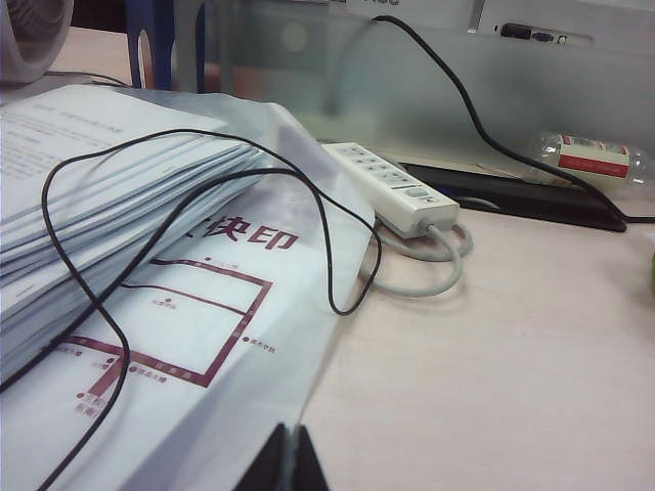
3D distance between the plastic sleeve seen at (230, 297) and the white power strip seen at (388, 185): 21.4 cm.
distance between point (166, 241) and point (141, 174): 5.1 cm.
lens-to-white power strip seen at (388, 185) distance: 45.9 cm.
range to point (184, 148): 37.3 cm.
